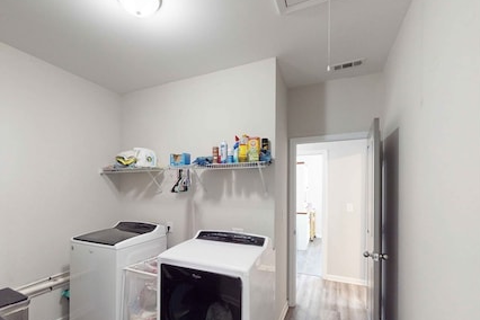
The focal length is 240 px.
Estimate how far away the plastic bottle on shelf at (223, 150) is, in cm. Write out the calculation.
Edges: (223, 141), (223, 163)
Actual size ≈ 21.0 cm
Size in pixels = 163 − 141 = 22 px
Depth = focal length × actual size ÷ size in pixels = 240 × 21.0 ÷ 22 = 229.1 cm
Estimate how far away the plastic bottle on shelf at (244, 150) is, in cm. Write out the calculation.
Edges: (244, 134), (242, 162)
Actual size ≈ 25.4 cm
Size in pixels = √((244 − 242)² + (162 − 134)²) = 28 px
Depth = focal length × actual size ÷ size in pixels = 240 × 25.4 ÷ 28 = 217.7 cm
